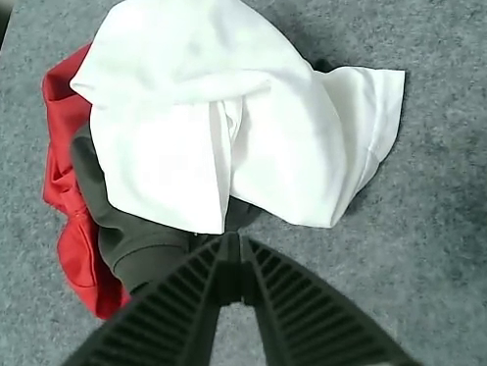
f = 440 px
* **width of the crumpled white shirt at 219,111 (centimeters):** 18
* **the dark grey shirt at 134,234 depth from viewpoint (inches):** 10
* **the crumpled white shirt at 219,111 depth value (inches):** 10
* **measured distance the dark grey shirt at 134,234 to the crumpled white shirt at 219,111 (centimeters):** 9
